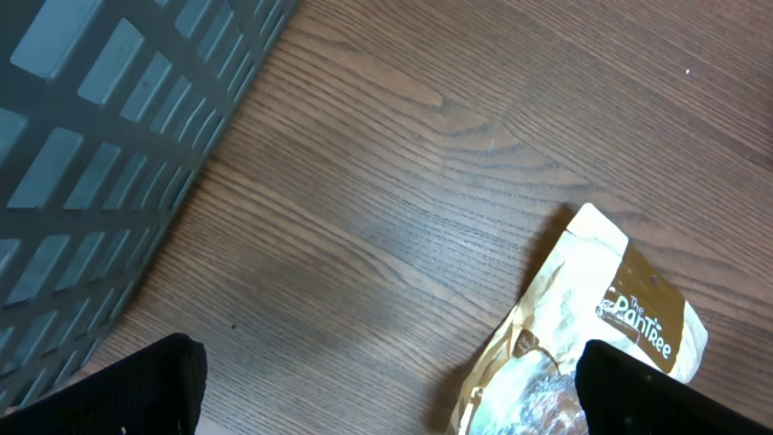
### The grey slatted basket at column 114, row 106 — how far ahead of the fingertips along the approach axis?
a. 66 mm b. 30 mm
a.

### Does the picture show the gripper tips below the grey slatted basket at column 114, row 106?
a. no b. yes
b.

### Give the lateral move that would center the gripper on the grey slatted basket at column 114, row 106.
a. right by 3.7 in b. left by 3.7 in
b.

